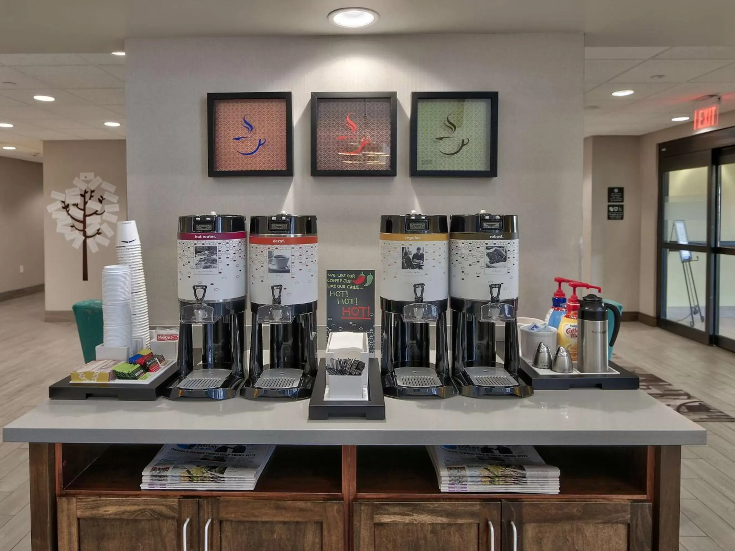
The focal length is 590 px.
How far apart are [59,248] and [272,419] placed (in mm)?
7870

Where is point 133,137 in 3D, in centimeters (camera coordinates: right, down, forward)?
(-101, -59, 250)

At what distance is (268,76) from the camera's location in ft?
8.16

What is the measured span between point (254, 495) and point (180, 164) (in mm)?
1531

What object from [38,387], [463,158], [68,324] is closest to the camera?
[463,158]

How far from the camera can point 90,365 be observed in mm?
1836

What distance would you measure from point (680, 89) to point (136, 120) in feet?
14.9

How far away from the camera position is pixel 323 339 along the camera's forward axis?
8.57 feet

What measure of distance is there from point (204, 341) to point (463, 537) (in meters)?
1.00

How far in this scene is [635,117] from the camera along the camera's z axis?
21.0 ft

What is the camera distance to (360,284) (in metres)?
2.05

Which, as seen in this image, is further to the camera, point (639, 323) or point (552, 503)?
point (639, 323)

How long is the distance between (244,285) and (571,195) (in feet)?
4.77

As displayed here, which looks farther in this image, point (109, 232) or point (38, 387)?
point (109, 232)

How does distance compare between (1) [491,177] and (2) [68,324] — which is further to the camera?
(2) [68,324]

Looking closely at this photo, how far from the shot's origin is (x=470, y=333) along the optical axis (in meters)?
1.95

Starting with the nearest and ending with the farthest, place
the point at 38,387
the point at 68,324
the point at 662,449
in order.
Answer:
1. the point at 662,449
2. the point at 38,387
3. the point at 68,324

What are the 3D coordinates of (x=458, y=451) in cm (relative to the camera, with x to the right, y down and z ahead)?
(26, 51, 169)

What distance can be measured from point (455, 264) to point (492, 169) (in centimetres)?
75

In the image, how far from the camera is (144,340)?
2.04 metres

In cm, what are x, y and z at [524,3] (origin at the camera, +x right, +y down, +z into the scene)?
(56, -97, 212)

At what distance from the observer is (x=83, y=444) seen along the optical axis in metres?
1.67

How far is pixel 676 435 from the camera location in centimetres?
152
